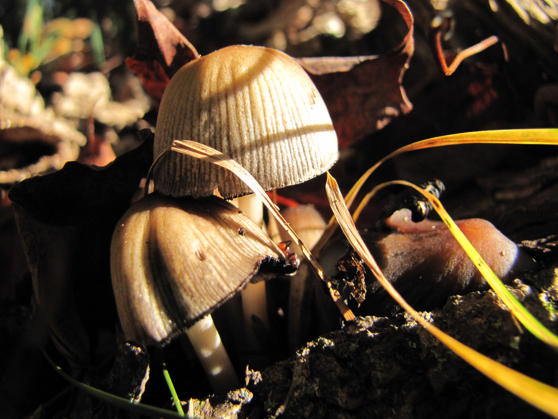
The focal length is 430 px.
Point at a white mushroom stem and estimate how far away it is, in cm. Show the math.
Position in the image: (258, 288)
Endpoints: (253, 193), (255, 349)
Apparent size = sqrt((255 - 253)^2 + (349 - 193)^2) = 156 px
True size: about 2.5 cm
Distance from the camera = focal length * true size / apparent size = 430 * 2.5 / 156 = 6.9 cm
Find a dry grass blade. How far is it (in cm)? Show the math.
Position in the image: (265, 199)
Endpoints: (177, 140), (352, 318)
Apparent size = sqrt((352 - 177)^2 + (318 - 140)^2) = 250 px
True size: about 3.2 cm
Distance from the camera = focal length * true size / apparent size = 430 * 3.2 / 250 = 5.5 cm
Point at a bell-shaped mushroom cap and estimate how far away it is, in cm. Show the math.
Position in the image: (184, 263)
Endpoints: (115, 291), (261, 229)
Apparent size = sqrt((261 - 115)^2 + (291 - 229)^2) = 159 px
True size: about 1.9 cm
Distance from the camera = focal length * true size / apparent size = 430 * 1.9 / 159 = 5.1 cm
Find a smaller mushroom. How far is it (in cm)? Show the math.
Position in the image: (245, 132)
Endpoints: (245, 45), (249, 347)
Apparent size = sqrt((249 - 245)^2 + (347 - 45)^2) = 302 px
True size: about 4.0 cm
Distance from the camera = focal length * true size / apparent size = 430 * 4.0 / 302 = 5.7 cm
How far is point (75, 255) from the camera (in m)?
0.069
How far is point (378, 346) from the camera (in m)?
0.054
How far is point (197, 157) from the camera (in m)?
0.055
